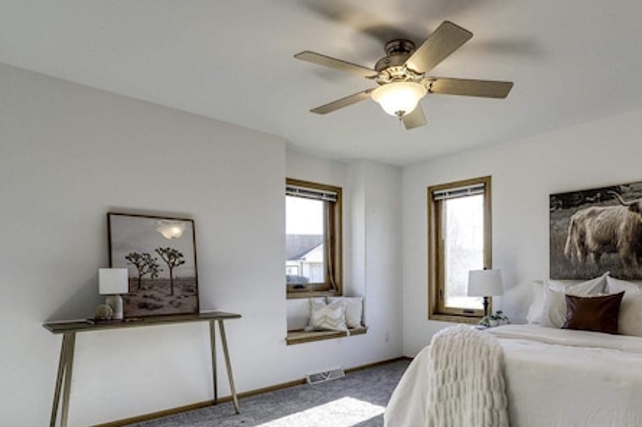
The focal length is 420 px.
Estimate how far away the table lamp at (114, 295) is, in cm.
282.2
